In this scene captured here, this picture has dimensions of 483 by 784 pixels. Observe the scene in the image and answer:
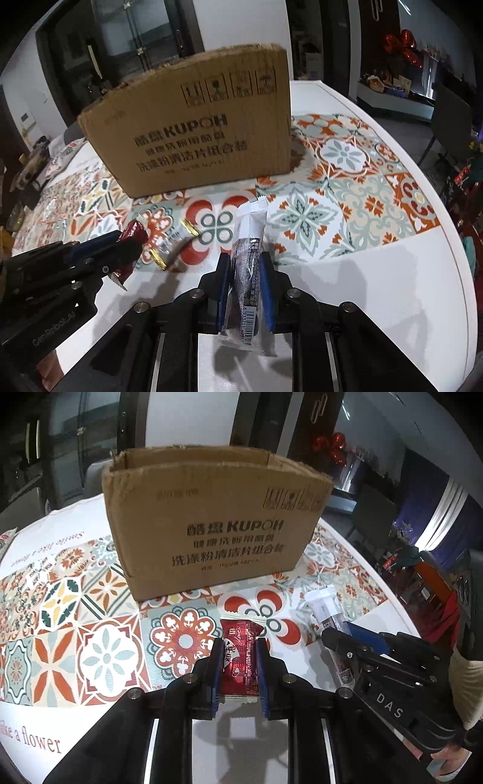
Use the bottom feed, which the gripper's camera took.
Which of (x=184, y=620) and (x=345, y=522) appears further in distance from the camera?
(x=345, y=522)

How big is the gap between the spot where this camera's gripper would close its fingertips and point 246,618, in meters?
0.02

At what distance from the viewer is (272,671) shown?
0.294ft

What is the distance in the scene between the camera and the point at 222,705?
0.15m

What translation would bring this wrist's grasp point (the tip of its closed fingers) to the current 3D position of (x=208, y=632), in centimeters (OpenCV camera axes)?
(-3.4, 0.3, 6.6)

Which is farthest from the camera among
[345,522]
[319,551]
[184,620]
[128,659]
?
[345,522]

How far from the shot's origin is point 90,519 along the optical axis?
0.30 metres

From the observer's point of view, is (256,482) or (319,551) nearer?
(256,482)

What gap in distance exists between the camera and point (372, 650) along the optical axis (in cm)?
11.0

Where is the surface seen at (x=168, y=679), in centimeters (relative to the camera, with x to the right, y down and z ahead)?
(-6.8, 7.9, 15.7)

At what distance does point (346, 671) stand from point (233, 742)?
124 millimetres

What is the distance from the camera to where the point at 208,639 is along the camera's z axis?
191mm

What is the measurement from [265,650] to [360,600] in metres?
0.26

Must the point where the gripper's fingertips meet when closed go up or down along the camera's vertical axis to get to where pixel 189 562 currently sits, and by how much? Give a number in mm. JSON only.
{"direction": "up", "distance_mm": 70}

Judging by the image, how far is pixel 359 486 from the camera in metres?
2.53

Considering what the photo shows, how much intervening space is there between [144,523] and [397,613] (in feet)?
1.45

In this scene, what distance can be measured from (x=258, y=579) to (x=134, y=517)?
18.2 centimetres

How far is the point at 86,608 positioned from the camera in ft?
0.59

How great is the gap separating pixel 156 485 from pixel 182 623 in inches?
5.60

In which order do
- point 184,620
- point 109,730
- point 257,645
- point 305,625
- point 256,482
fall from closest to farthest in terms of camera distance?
1. point 109,730
2. point 257,645
3. point 256,482
4. point 184,620
5. point 305,625

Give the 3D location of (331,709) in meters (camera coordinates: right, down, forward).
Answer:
(0.040, 0.049, 0.063)

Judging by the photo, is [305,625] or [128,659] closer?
[128,659]

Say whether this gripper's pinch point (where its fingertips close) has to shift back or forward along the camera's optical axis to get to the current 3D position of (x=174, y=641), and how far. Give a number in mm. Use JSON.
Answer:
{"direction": "forward", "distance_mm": 52}

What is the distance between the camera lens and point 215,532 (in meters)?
0.17

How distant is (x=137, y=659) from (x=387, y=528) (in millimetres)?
1563

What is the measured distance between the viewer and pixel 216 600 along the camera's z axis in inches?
8.85

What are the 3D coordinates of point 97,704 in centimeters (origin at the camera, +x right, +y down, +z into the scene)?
(-14.0, 10.6, 11.9)
